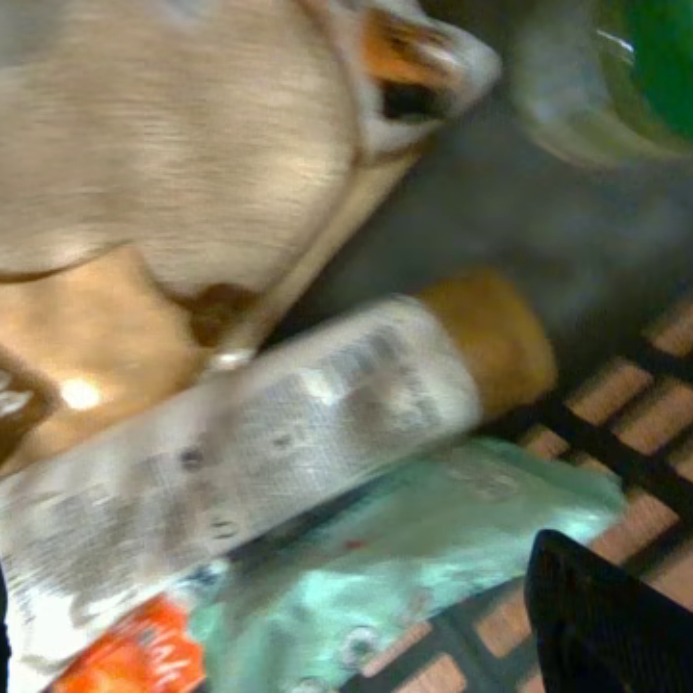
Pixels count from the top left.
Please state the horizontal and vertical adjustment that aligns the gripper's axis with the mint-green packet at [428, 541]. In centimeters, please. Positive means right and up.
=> (+4.2, -4.6)
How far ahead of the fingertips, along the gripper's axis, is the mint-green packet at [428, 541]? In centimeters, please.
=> 5.5
